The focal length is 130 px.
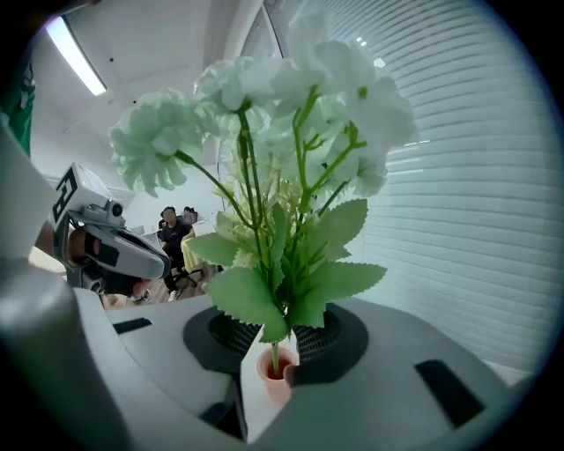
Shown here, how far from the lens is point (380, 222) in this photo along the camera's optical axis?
0.830 ft

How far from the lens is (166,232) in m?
1.76

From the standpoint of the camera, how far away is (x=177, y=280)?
1724 mm

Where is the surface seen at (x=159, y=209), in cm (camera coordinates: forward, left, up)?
(225.0, 260.6, 27.7)

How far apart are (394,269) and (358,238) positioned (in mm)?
116

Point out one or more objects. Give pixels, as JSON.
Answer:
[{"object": "vase", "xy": [274, 378]}]

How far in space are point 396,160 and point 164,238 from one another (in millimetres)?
2640

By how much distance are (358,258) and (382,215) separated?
133 mm

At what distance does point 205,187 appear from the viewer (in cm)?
308.8

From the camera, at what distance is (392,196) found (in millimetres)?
219

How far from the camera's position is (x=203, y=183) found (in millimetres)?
3021

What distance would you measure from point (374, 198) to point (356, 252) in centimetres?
14.8

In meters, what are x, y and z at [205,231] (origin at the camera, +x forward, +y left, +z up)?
(1.597, 0.980, -0.118)

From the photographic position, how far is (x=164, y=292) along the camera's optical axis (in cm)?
152.0

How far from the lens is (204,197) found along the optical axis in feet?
10.09
